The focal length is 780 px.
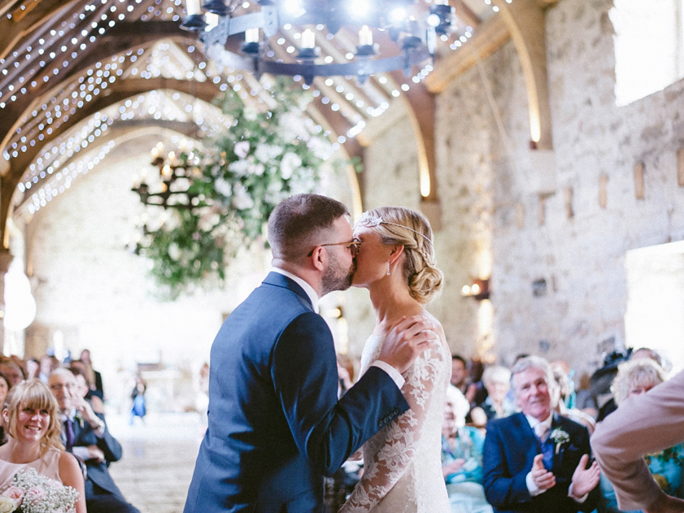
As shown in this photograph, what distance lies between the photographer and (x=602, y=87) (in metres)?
6.26

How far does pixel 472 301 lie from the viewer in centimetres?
872

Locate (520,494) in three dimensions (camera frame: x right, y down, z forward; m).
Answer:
(0.65, 0.87, 2.81)

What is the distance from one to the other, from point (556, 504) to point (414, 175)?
780 cm

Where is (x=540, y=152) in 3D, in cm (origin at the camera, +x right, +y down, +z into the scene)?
(178, -93, 693)

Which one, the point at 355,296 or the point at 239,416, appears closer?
the point at 239,416

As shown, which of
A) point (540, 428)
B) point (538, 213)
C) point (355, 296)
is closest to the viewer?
point (540, 428)

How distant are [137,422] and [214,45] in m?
10.9

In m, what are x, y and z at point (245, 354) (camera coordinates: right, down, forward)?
(-0.21, 0.22, 1.72)

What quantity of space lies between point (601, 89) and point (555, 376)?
3.37m

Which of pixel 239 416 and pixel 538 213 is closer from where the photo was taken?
pixel 239 416

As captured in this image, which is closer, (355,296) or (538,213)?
(538,213)

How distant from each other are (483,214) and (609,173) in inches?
94.5

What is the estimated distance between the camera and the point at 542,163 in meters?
6.91

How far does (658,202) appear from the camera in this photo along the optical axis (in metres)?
5.48

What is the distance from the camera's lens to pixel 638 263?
5.94 metres

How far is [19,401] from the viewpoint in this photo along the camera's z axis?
10.2 ft

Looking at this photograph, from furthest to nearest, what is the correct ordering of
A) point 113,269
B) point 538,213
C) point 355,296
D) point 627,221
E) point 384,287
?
point 113,269, point 355,296, point 538,213, point 627,221, point 384,287

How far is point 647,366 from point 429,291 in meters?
1.84

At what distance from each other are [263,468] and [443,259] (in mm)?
8043

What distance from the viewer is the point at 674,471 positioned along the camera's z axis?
316 cm

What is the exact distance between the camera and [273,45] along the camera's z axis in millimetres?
11769

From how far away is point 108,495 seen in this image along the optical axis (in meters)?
3.99
